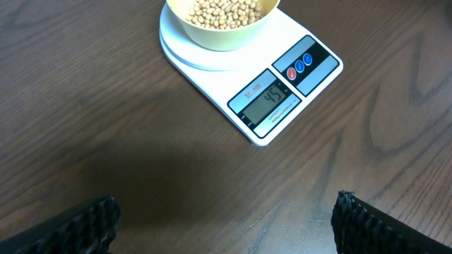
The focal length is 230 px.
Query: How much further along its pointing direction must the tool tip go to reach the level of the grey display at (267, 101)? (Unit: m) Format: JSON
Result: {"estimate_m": 0.17}
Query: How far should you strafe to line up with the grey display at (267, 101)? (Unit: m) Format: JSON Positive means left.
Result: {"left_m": -0.04}
